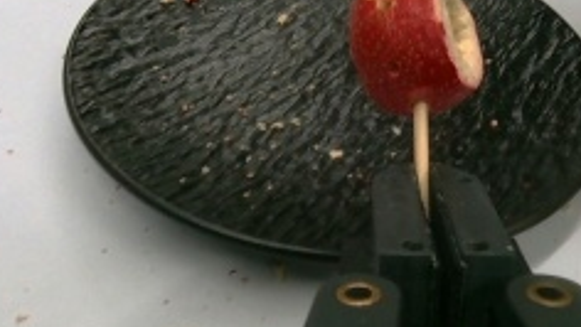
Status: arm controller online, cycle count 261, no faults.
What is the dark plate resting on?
The dark plate is resting on a white surface.
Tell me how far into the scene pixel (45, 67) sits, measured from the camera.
238 mm
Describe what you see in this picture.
A black gripper holds a thin wooden stick with a red, apple-like piece on its end, above a textured black plate scattered with crumbs on a white surface.
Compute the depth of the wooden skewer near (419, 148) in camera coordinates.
102 mm
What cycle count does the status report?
261 cycles.
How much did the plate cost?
I can't tell that from a photo.
